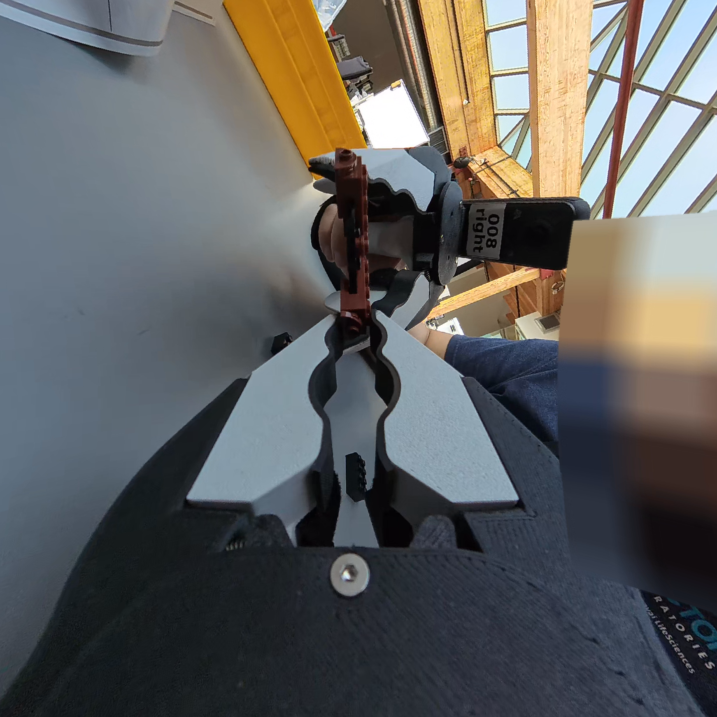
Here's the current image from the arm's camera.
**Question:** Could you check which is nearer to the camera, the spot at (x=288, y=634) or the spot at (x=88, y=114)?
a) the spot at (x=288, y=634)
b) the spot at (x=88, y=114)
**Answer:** a

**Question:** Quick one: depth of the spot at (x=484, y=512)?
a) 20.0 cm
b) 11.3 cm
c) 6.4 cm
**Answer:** c

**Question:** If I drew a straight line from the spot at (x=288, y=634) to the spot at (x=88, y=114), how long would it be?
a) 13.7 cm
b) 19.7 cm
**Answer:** b

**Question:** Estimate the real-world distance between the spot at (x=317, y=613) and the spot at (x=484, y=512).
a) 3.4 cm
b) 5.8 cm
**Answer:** a

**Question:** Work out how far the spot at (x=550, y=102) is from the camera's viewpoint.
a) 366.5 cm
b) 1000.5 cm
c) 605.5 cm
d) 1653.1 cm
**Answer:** a

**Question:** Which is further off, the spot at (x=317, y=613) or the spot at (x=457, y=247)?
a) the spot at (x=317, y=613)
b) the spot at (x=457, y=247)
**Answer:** b

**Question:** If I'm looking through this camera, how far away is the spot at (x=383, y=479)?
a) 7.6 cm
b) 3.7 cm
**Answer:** a

